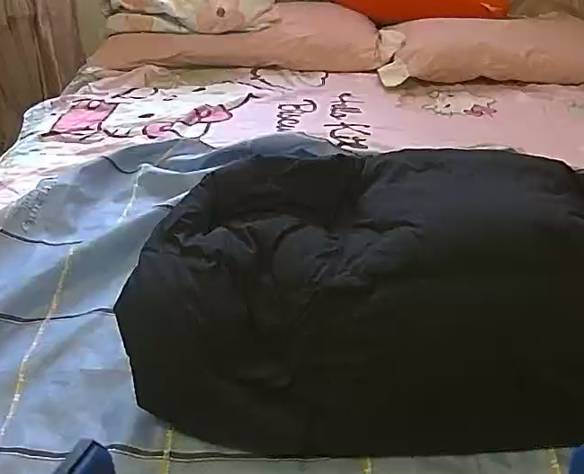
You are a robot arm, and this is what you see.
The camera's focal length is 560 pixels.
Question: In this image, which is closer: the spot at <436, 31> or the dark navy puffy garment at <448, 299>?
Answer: the dark navy puffy garment at <448, 299>

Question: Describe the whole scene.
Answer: A dark, puffy garment or similar fabric item lies across a bed, on top of a light blue cloth with dark and yellow lines. Behind it is a pink sheet with a cartoon cat print, with pink pillows at the far end. Parts of the gripper show at the bottom corners.

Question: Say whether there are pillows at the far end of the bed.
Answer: Yes, there are.

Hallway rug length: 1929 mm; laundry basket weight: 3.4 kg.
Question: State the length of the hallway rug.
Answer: The hallway rug is 1929 mm long.

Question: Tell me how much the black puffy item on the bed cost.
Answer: Can't tell from the photo.

